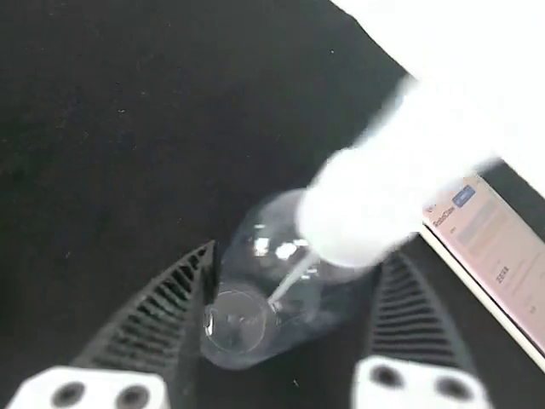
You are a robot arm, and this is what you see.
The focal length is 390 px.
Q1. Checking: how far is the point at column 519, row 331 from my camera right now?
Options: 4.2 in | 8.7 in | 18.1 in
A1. 8.7 in

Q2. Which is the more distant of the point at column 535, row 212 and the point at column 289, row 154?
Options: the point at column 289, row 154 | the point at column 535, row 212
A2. the point at column 535, row 212

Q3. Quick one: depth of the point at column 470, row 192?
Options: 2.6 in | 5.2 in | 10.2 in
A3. 10.2 in

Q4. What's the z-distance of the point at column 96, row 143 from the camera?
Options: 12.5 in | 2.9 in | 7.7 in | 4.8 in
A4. 7.7 in

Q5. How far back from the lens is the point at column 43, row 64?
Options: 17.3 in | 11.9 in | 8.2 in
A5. 8.2 in

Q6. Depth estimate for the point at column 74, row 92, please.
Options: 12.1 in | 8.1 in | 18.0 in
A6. 8.1 in

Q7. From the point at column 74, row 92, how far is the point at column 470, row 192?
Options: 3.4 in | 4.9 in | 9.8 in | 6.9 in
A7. 9.8 in

